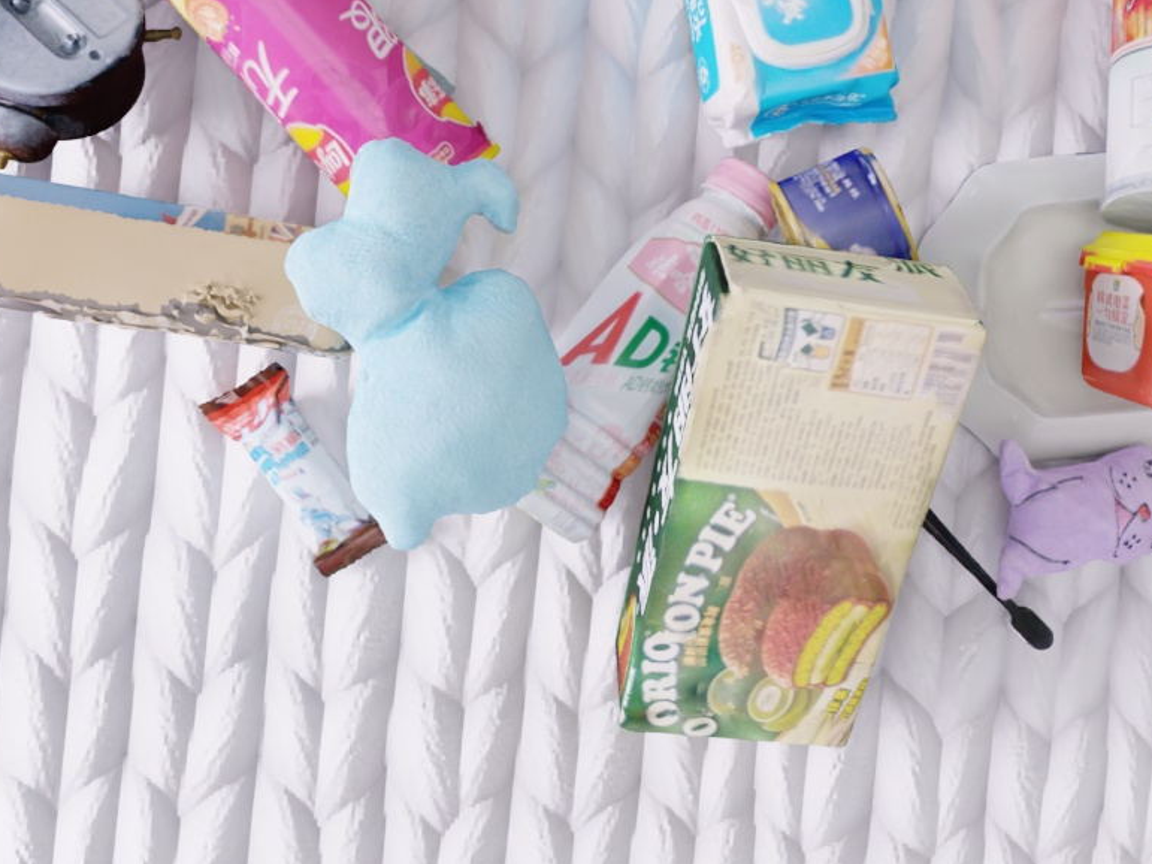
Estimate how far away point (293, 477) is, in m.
0.642
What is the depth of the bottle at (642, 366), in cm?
66.0
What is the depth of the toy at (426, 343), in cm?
58.7
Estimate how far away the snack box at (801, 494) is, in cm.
61.9
